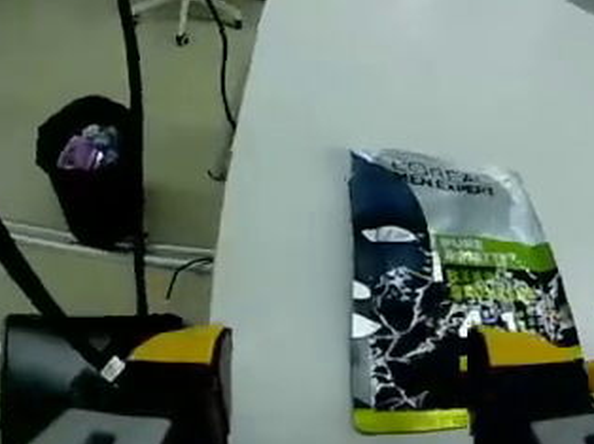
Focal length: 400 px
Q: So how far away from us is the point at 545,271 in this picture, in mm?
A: Maybe 186mm.
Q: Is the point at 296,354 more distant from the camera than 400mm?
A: No
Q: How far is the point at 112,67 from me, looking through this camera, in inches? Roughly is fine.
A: About 58in from the camera.
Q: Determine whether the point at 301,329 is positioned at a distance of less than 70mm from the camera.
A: No
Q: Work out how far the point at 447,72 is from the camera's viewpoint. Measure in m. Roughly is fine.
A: About 0.31m from the camera.
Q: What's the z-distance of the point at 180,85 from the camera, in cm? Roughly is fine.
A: That's 148cm.
